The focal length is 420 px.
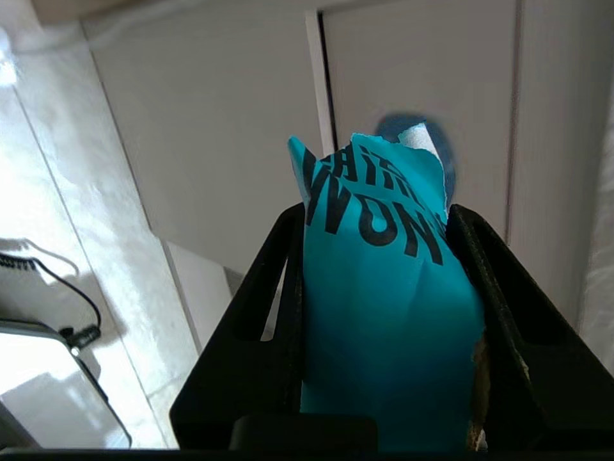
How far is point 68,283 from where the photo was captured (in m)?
0.81

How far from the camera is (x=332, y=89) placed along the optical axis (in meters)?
0.42

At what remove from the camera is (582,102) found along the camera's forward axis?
9.60 inches

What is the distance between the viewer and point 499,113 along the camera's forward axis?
29.1 centimetres

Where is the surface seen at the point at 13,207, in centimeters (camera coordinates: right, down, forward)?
(-48.9, -3.9, 73.6)

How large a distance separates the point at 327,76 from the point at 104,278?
660mm

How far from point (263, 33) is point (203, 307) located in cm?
69.2

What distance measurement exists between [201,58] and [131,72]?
224mm

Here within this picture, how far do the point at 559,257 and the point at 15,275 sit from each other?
2.728ft

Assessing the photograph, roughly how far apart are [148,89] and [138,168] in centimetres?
18.8

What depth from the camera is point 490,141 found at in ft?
1.00

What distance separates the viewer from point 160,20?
1.909 ft

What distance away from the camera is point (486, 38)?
0.28 meters

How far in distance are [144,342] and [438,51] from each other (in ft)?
2.85

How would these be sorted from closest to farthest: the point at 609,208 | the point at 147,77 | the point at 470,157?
the point at 609,208 → the point at 470,157 → the point at 147,77

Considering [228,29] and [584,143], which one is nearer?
[584,143]

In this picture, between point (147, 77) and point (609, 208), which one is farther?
point (147, 77)

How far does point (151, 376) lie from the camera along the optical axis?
38.04 inches

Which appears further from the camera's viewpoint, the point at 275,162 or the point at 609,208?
the point at 275,162

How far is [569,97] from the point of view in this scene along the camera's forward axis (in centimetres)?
24.8

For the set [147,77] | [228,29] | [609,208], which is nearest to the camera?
[609,208]

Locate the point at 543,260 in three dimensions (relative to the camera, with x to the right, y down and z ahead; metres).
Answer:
(0.183, 0.023, 0.301)

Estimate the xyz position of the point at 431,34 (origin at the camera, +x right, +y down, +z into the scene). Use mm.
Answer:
(96, -150, 311)
